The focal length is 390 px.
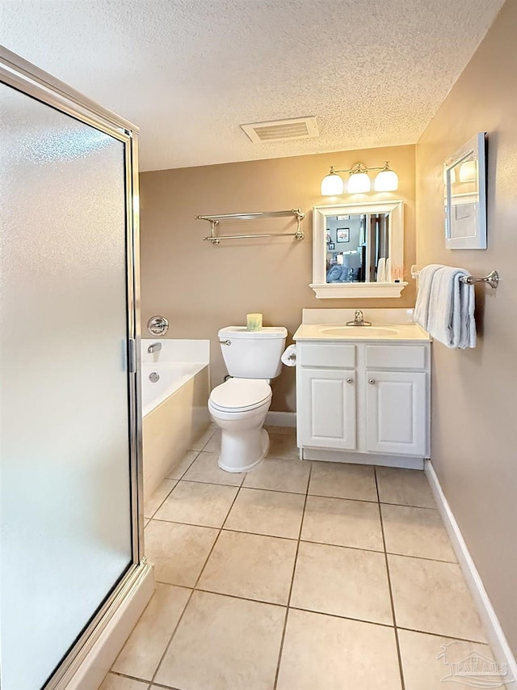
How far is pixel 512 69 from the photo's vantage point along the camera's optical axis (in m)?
1.16

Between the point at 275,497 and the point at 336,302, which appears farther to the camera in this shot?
the point at 336,302

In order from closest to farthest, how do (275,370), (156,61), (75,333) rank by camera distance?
(75,333), (156,61), (275,370)

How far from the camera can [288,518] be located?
6.32 ft

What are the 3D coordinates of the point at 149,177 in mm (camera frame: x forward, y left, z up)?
(3031, 838, 1290)

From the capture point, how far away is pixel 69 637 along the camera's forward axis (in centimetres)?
108

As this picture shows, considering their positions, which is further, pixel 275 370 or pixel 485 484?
pixel 275 370

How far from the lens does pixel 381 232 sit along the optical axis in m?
2.67

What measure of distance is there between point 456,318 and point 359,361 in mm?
892

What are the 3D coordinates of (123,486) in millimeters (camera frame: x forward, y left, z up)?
(1333, 459, -480)

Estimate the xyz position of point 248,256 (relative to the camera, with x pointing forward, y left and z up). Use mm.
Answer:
(2938, 76, 658)

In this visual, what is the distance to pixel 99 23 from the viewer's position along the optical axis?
4.42 ft

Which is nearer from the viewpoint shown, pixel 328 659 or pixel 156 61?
pixel 328 659

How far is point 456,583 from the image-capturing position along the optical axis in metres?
1.50

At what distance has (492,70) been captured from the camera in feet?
4.35

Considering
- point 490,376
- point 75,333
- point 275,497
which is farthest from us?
point 275,497

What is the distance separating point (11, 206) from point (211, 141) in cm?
187

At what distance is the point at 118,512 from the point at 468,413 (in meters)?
1.35

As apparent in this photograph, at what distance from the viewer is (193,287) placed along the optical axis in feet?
10.1

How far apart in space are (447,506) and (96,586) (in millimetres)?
1511

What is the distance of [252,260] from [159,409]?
1.33m

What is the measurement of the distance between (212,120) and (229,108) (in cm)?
17

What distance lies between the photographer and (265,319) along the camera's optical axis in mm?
2953
